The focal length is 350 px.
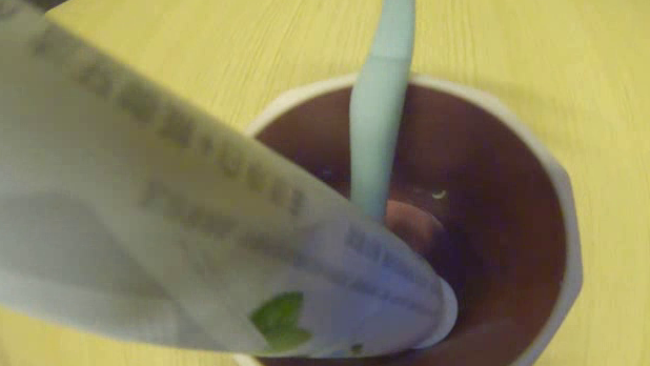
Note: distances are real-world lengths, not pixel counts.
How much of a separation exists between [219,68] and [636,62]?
31.5 centimetres

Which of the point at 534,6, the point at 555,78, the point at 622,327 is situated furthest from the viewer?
the point at 534,6

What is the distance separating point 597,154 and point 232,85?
223mm

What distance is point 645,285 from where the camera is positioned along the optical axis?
0.113 meters

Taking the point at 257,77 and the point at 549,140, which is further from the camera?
the point at 257,77

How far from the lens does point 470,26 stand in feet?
0.626

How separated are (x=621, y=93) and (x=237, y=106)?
9.97 inches

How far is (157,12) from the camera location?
0.816 feet

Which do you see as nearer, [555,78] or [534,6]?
[555,78]

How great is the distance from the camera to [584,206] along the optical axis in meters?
0.138

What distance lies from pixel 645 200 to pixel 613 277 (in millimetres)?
60

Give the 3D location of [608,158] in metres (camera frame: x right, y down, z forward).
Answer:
(0.162, -0.019, 0.143)

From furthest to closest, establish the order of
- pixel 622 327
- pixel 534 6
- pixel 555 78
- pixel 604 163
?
pixel 534 6 → pixel 555 78 → pixel 604 163 → pixel 622 327

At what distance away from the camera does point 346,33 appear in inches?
7.83

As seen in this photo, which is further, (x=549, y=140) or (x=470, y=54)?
(x=470, y=54)

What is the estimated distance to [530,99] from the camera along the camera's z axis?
164mm

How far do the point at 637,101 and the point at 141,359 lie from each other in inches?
14.66

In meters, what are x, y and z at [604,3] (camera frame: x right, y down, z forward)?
(0.249, -0.205, 0.189)

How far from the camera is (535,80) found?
168 millimetres

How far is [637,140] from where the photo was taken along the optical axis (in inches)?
5.62

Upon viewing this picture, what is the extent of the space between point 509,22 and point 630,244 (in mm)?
187

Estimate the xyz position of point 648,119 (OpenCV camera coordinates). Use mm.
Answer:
(216, -56, 146)

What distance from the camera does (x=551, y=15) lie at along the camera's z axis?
7.37 inches
